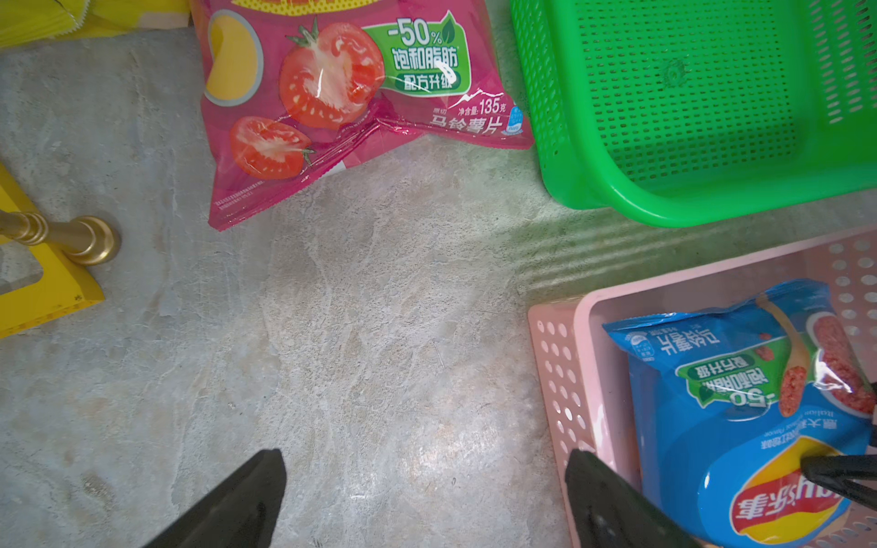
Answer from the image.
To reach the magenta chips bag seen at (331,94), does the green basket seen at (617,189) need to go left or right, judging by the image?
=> left
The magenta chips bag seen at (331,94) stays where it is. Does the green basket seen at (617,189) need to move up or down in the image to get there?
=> up
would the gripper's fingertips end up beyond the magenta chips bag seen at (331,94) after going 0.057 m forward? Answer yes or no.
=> No.
